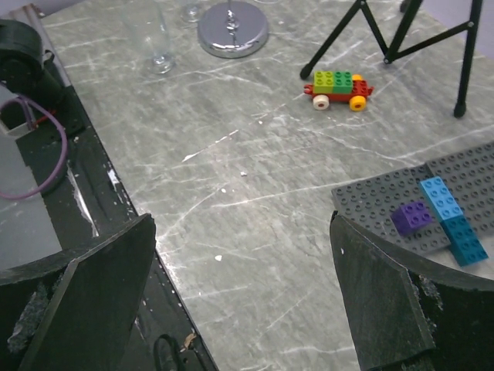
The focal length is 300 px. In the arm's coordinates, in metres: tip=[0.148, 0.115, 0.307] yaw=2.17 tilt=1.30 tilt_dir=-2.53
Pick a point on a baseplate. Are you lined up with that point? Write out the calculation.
Baseplate: pixel (367, 201)
Spot straight below the gripper: (264, 286)
Offset right in the image ≈ 0.157 m
Offset up in the image ≈ 0.118 m
Image right, in the arm's axes = (cos(yaw), sin(yaw)) = (cos(2.17), sin(2.17)) = (-0.564, 0.826)
Image up, in the arm's axes = (-sin(yaw), cos(yaw)) = (-0.826, -0.564)
Move = offset right * image right + offset up * image up = 0.157 * (-0.564, 0.826) + 0.118 * (-0.826, -0.564) = (-0.186, 0.063) m
Goal = tip + move = (0.148, 0.115) + (-0.186, 0.063) = (-0.038, 0.178) m
Distance to move = sqrt((-0.186)^2 + 0.063^2) = 0.196 m
Lined up (within 0.02 m)? 0.196 >= 0.02, so no
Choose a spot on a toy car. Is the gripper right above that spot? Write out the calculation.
Toy car: pixel (335, 86)
Spot straight below the gripper: (264, 286)
Offset right in the image ≈ 0.125 m
Offset up in the image ≈ 0.312 m
Image right, in the arm's axes = (cos(yaw), sin(yaw)) = (cos(2.17), sin(2.17)) = (-0.564, 0.826)
Image up, in the arm's axes = (-sin(yaw), cos(yaw)) = (-0.826, -0.564)
Move = offset right * image right + offset up * image up = 0.125 * (-0.564, 0.826) + 0.312 * (-0.826, -0.564) = (-0.328, -0.073) m
Goal = tip + move = (0.148, 0.115) + (-0.328, -0.073) = (-0.180, 0.042) m
Distance to move = sqrt((-0.328)^2 + (-0.073)^2) = 0.336 m
Lined up (within 0.02 m)? 0.336 >= 0.02, so no
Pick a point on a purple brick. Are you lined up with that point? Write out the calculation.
Purple brick: pixel (412, 216)
Spot straight below the gripper: (264, 286)
Offset right in the image ≈ 0.199 m
Offset up in the image ≈ 0.081 m
Image right, in the arm's axes = (cos(yaw), sin(yaw)) = (cos(2.17), sin(2.17)) = (-0.564, 0.826)
Image up, in the arm's axes = (-sin(yaw), cos(yaw)) = (-0.826, -0.564)
Move = offset right * image right + offset up * image up = 0.199 * (-0.564, 0.826) + 0.081 * (-0.826, -0.564) = (-0.179, 0.119) m
Goal = tip + move = (0.148, 0.115) + (-0.179, 0.119) = (-0.031, 0.234) m
Distance to move = sqrt((-0.179)^2 + 0.119^2) = 0.215 m
Lined up (within 0.02 m)? 0.215 >= 0.02, so no
